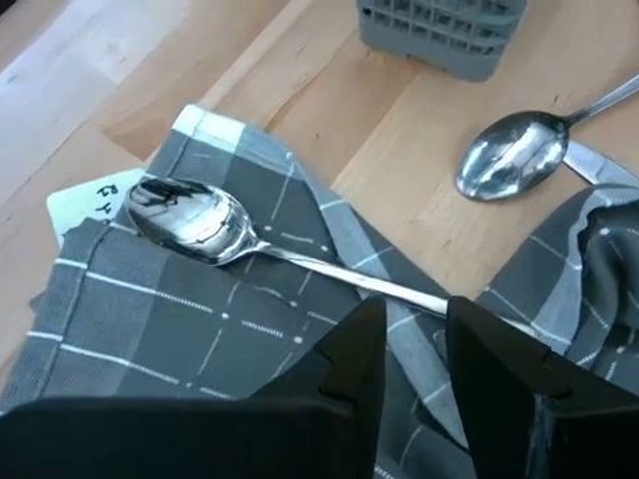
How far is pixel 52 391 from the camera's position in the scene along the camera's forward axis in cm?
18.1

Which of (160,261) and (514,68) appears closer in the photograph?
(160,261)

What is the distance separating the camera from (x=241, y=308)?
18.4 centimetres

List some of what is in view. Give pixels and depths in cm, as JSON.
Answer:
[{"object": "long silver spoon", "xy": [268, 245], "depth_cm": 21.7}, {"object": "grey checked cloth", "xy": [163, 338], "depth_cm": 18.5}]

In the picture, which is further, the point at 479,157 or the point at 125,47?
the point at 125,47

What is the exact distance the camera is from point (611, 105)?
0.735 ft

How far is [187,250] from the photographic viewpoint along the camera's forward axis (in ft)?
0.684

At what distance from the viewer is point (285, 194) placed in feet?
0.750

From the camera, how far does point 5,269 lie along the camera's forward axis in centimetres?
24.0

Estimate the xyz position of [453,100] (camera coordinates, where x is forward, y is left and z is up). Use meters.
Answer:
(0.237, -0.076, 0.079)

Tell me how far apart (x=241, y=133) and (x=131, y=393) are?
0.451ft

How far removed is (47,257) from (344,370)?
22.6 centimetres

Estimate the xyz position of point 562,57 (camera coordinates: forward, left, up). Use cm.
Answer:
(23.7, -14.1, 10.6)

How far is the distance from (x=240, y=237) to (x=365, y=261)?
6.2 centimetres

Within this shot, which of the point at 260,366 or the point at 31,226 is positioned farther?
the point at 31,226

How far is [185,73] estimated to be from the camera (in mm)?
264

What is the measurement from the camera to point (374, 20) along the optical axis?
233mm

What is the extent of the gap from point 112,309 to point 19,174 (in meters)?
0.124
